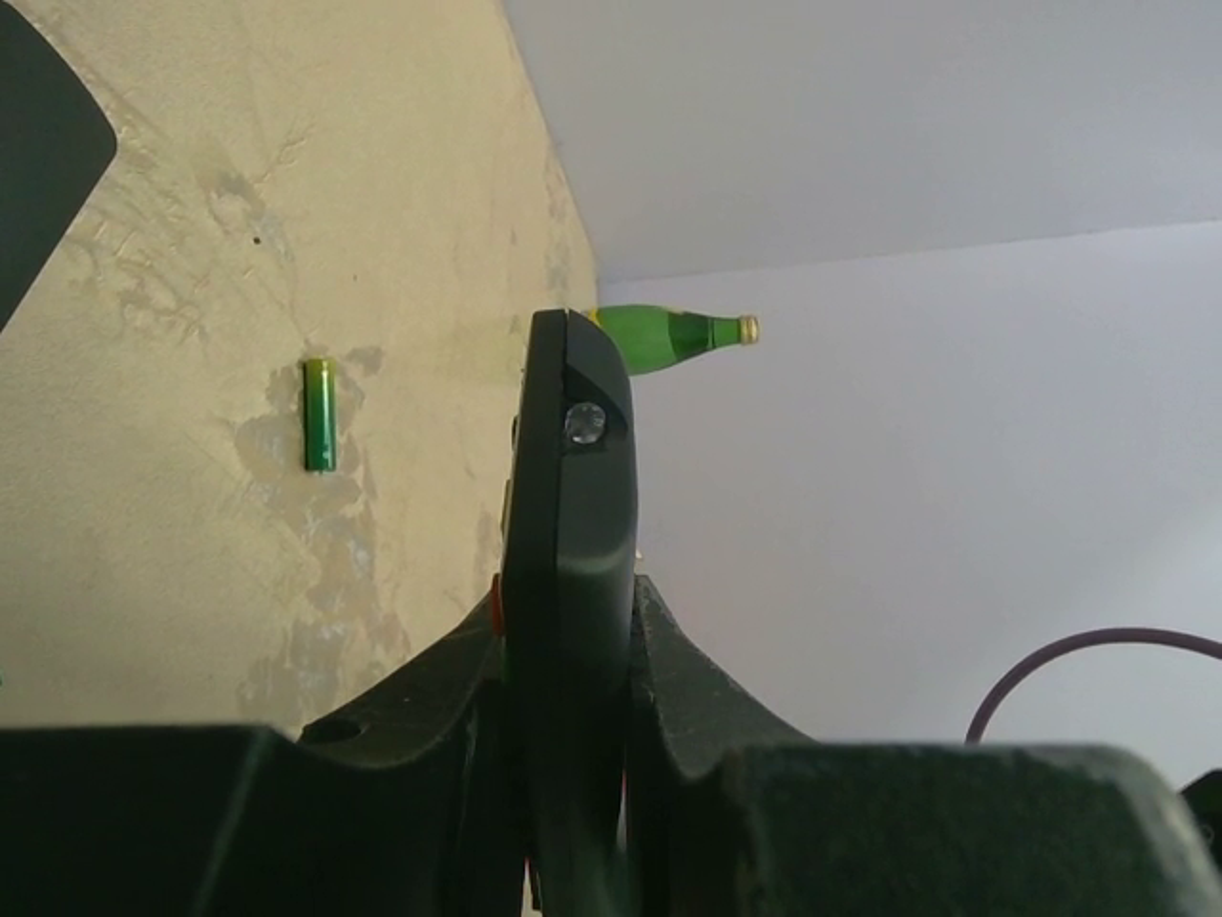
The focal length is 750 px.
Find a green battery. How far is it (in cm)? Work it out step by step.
Location: (316, 371)
Endpoints: (320, 358), (320, 470)
Size in pixels = 470 − 358 = 112 px
Actual size ≈ 4.3 cm
Distance from the camera = focal length × actual size / size in pixels = 750 × 4.3 / 112 = 28.8 cm
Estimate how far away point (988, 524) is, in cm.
82.6
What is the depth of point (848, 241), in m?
0.909
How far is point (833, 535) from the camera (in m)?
0.850
